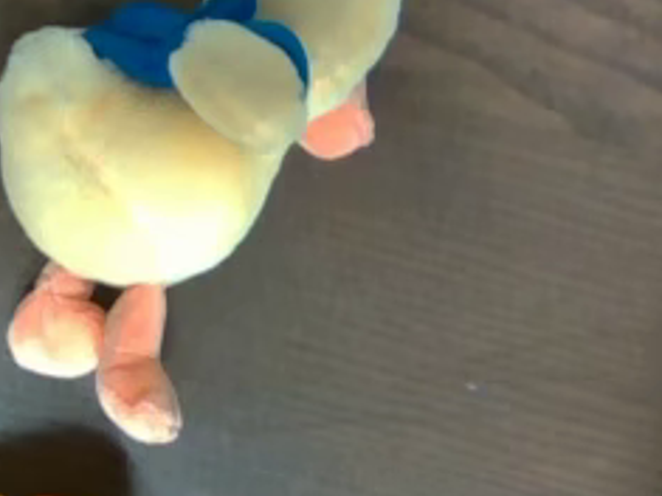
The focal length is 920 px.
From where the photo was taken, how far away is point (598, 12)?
12.35 inches

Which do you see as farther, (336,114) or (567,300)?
(567,300)

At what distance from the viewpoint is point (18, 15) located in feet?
0.856

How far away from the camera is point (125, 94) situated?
8.13 inches

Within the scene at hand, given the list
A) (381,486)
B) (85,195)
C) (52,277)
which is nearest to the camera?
(85,195)

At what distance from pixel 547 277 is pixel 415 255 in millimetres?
43

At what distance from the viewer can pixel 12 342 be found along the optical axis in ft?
0.807

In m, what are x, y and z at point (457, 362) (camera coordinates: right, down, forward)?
(0.037, 0.035, 0.294)

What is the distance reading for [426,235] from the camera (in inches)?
11.56

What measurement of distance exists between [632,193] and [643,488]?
92mm

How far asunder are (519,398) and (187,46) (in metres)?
0.160

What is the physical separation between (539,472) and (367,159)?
0.362 ft

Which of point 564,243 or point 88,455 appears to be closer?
point 88,455

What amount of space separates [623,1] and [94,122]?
0.185 metres

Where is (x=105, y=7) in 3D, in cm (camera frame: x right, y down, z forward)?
(-6.6, -7.1, 26.9)

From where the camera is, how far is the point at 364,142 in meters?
0.275

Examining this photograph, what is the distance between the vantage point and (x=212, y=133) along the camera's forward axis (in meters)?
0.209

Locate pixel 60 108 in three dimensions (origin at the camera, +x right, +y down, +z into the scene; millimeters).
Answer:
(-60, -31, 199)

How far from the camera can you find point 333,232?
0.935ft

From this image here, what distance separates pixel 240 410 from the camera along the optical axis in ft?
0.897

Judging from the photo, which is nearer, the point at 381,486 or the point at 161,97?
the point at 161,97

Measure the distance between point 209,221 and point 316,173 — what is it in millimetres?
77

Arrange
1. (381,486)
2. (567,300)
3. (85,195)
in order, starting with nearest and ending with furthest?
(85,195) → (381,486) → (567,300)
